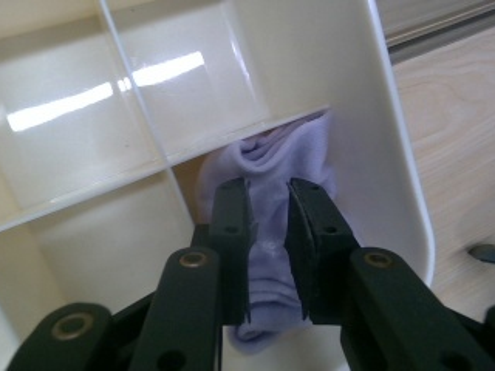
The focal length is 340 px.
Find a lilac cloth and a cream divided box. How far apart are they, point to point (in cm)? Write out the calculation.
Lilac cloth: at (282, 155), depth ≈ 9.6 cm
Cream divided box: at (76, 96), depth ≈ 13.3 cm
Gap across the image ≈ 8.1 cm
Depth gap = 13.3 - 9.6 = 3.7 cm
Straight-line distance = sqrt(gap across the image^2 + depth gap^2) = sqrt(8.1^2 + 3.7^2) = 8.9 cm
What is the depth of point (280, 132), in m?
0.105
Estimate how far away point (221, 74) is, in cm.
15.0
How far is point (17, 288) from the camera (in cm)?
10.4
